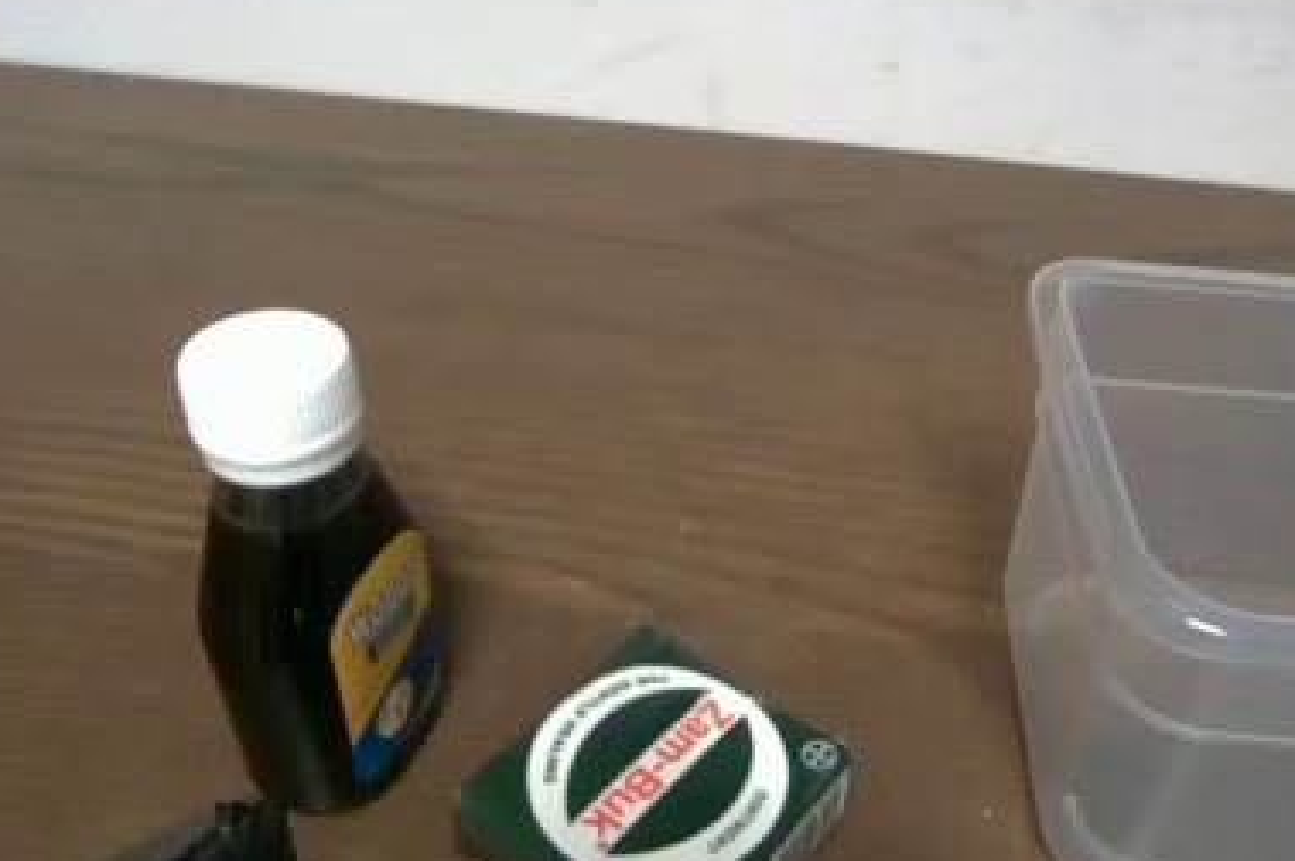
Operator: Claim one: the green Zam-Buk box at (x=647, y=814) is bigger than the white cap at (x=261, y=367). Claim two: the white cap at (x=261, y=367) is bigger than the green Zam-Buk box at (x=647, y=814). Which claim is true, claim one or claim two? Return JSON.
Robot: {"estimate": "claim one"}
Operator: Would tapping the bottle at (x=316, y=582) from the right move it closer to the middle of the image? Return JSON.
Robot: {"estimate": "no"}
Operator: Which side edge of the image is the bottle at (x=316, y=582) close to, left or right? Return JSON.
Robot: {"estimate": "left"}
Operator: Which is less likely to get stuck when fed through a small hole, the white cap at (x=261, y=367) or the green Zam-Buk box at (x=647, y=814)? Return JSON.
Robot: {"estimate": "the white cap"}
